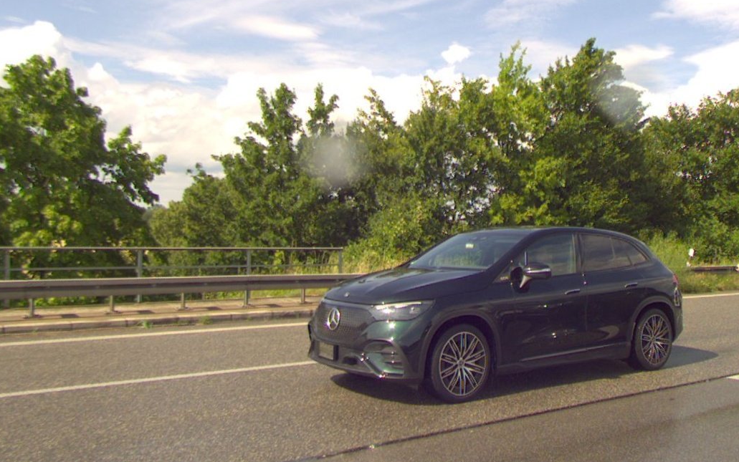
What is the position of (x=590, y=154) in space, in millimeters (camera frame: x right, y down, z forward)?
(8538, -2853, 27020)

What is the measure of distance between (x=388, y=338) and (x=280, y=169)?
17284 mm

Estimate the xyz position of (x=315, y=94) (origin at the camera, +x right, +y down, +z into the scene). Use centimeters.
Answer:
(-183, -453, 2473)

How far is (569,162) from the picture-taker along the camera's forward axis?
989 inches

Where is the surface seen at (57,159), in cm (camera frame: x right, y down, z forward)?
(-785, -174, 1850)

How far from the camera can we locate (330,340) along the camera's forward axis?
696cm

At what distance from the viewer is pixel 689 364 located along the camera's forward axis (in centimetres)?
832

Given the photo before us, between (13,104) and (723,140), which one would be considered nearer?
(13,104)

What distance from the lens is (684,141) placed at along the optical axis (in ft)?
113

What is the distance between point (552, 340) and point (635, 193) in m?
22.0

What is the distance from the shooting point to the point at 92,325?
40.9 ft

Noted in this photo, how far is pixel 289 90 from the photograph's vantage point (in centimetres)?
2392

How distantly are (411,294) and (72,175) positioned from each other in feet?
50.8

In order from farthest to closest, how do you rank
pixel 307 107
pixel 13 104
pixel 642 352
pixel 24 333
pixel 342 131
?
pixel 342 131 → pixel 307 107 → pixel 13 104 → pixel 24 333 → pixel 642 352

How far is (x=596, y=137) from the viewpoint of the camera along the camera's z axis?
83.7 feet

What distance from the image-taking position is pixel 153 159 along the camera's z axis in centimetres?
2371

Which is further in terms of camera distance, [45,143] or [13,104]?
[13,104]

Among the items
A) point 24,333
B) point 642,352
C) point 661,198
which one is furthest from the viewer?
point 661,198

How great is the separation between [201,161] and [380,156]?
5.91 metres

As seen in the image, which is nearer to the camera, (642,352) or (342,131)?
(642,352)

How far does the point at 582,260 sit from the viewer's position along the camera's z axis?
775 cm

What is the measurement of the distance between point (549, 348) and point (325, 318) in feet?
7.59

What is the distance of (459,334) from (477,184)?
1816cm
